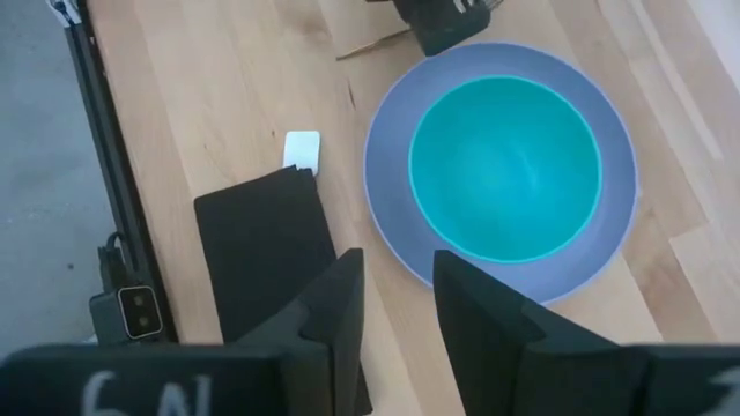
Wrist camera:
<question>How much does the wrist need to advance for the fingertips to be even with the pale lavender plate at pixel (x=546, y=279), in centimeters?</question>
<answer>20.5 cm</answer>
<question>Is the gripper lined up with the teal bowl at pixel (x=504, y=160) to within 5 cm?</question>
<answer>no</answer>
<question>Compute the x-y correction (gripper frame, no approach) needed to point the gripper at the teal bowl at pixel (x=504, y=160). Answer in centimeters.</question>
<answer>11.9 cm right / 2.6 cm down</answer>
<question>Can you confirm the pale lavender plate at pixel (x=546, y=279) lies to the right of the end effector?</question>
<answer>yes</answer>
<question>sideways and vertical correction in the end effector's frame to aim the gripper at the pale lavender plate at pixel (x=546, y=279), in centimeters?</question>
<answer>15.3 cm right / 12.6 cm down</answer>
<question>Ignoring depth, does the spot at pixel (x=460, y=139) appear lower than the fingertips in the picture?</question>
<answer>no</answer>
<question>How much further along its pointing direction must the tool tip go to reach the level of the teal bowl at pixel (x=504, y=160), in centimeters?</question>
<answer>25.7 cm</answer>
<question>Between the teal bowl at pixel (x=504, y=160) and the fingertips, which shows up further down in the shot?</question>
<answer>the fingertips</answer>
